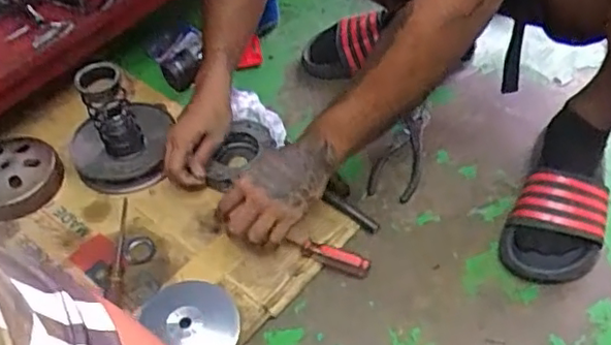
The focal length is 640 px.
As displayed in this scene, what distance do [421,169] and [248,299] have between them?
317 millimetres

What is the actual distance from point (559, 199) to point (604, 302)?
0.132 metres

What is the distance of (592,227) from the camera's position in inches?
31.19

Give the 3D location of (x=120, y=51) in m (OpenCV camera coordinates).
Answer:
(-0.309, -0.202, 1.073)

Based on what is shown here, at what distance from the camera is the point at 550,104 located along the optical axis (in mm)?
954

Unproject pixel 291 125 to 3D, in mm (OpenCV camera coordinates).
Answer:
(-23, -78, 1062)

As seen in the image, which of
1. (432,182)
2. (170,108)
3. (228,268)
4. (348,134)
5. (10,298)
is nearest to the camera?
(10,298)

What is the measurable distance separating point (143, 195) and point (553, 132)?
0.556m

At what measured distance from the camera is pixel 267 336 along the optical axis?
2.510 feet

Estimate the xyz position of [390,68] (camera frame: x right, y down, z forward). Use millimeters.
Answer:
(89, -109, 676)

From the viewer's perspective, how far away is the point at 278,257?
813 mm

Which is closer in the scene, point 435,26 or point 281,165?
point 435,26

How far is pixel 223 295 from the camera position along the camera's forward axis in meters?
0.784

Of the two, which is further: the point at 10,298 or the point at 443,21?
the point at 443,21

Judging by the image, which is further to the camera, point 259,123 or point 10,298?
point 259,123

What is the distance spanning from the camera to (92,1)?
0.978m

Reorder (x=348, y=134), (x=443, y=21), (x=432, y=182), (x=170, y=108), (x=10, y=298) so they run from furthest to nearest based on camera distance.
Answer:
(x=170, y=108) > (x=432, y=182) > (x=348, y=134) > (x=443, y=21) > (x=10, y=298)

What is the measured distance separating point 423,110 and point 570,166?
23.0cm

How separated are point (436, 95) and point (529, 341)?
0.407m

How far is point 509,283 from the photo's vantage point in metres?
0.791

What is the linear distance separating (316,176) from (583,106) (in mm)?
342

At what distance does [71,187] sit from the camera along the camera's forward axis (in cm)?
90.4

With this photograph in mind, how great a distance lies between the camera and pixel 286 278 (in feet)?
2.617
